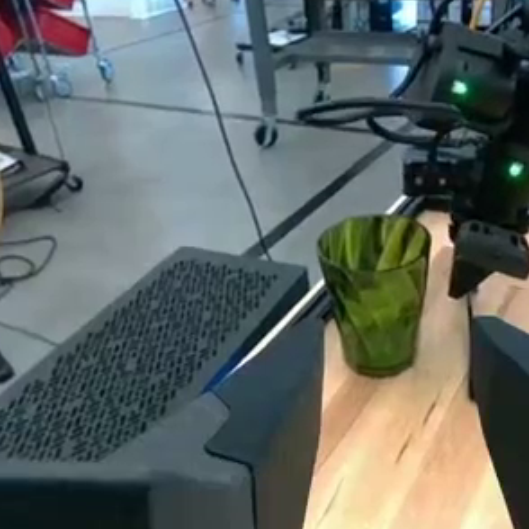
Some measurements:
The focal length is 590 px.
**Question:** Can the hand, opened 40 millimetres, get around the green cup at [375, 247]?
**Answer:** No.

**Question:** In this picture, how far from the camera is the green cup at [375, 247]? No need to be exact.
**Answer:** ~19 inches.

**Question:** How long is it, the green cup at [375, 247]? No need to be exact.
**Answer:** ~5 inches.

